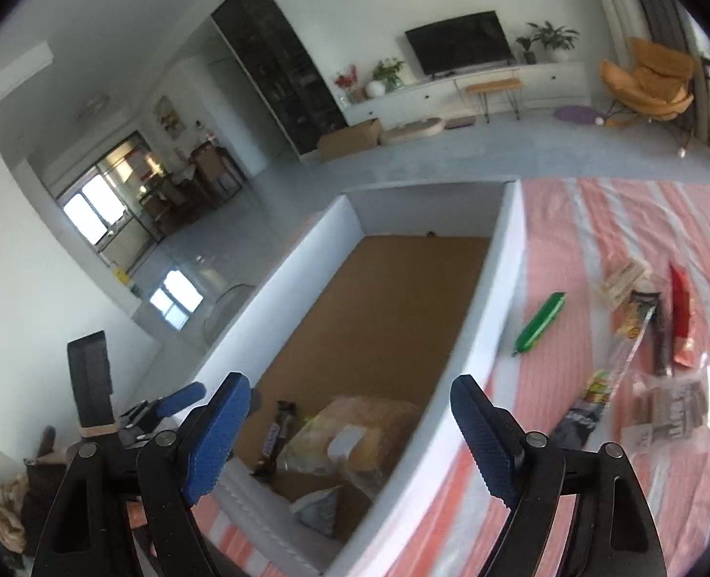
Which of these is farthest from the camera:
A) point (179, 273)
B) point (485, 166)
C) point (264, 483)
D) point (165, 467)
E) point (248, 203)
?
point (248, 203)

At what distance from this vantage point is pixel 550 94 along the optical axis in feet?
5.670

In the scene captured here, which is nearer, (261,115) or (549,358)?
(549,358)

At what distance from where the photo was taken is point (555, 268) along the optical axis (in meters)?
0.320

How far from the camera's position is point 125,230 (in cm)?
357.1

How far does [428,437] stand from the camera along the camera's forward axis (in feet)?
0.567

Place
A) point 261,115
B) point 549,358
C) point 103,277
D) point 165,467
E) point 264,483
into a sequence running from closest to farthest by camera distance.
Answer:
point 165,467, point 549,358, point 264,483, point 103,277, point 261,115

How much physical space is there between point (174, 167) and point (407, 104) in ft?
11.851

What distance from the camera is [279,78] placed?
2636 millimetres

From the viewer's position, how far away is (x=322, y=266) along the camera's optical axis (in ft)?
1.585

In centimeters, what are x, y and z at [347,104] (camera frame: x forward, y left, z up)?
(273.1, 6.2, 193.1)

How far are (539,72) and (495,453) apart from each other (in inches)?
111.80

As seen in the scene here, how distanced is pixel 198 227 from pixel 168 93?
2.193 meters

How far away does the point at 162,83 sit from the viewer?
2915mm

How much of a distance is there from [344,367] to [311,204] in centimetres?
212.2

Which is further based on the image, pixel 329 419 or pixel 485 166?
pixel 485 166

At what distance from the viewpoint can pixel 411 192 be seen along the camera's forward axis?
41.7cm

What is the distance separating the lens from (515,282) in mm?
335

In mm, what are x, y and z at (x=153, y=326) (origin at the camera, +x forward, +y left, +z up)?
(2284, 1844, -336)

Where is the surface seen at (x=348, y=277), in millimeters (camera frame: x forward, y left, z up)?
(483, 10, 18)

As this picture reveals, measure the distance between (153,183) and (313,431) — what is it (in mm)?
5145

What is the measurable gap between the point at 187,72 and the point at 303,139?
199.8 cm

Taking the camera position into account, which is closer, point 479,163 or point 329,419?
point 329,419
